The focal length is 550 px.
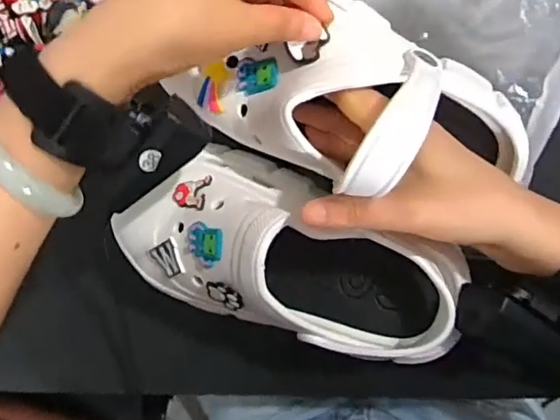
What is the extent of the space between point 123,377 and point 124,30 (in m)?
0.30

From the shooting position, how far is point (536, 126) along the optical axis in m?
0.38

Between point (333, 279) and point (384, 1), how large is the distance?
0.666 feet

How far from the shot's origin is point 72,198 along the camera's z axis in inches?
11.32

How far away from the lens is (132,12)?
9.81 inches

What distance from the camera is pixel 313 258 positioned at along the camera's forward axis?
1.192 ft

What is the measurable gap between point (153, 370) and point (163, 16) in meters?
0.30

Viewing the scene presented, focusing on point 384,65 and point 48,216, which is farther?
point 384,65

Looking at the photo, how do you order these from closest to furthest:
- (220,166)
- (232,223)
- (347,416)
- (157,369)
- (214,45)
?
(214,45), (232,223), (220,166), (157,369), (347,416)

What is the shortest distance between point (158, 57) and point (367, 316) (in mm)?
209

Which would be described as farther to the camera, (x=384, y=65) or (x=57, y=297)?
(x=57, y=297)

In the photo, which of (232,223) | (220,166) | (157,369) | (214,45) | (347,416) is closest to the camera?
(214,45)

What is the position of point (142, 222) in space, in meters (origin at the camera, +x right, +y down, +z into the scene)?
(-0.092, 0.008, 0.366)

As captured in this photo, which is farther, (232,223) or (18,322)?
(18,322)

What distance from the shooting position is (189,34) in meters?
0.25

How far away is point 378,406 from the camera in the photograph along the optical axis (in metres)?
0.55

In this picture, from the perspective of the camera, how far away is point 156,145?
0.29 m

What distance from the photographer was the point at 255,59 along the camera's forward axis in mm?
332

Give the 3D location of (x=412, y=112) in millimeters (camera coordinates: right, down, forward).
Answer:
(63, -46, 259)

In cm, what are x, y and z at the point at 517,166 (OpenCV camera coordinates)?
(14.2, -2.6, 32.6)

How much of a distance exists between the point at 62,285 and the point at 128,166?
0.685 ft

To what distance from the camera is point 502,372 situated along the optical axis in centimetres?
41.2

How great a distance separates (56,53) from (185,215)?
0.430ft
